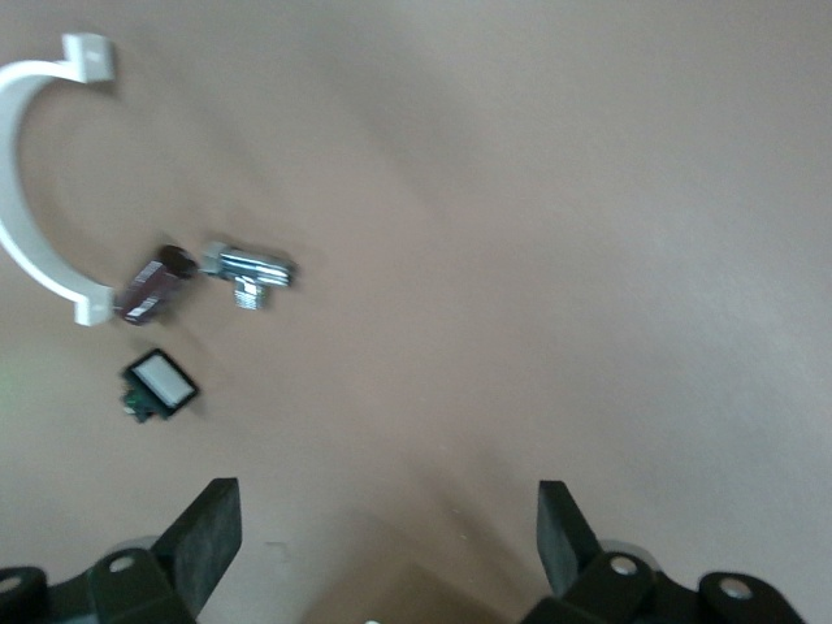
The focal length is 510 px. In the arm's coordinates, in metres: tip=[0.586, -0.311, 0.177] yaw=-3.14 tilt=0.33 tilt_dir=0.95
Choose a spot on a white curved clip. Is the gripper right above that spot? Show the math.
White curved clip: at (11, 206)
Where the gripper would land: (457, 316)
Error right in the picture ≈ -0.330 m
Error up in the picture ≈ 0.072 m
Picture right, in the arm's axes = (cos(yaw), sin(yaw)) = (cos(-3.14), sin(-3.14)) = (-1.000, -0.002)
Picture up, in the arm's axes = (-sin(yaw), cos(yaw)) = (0.002, -1.000)
Move = error right · picture right + error up · picture up = -0.330 · (-1.000, -0.002) + 0.072 · (0.002, -1.000) = (0.330, -0.071) m
Target = tip + move = (0.586, -0.311) + (0.330, -0.071) = (0.916, -0.382) m
Length of the move = √(0.330² + (-0.071)²) = 0.338 m
Lined up (within 0.02 m)? 0.338 ≥ 0.02, so no
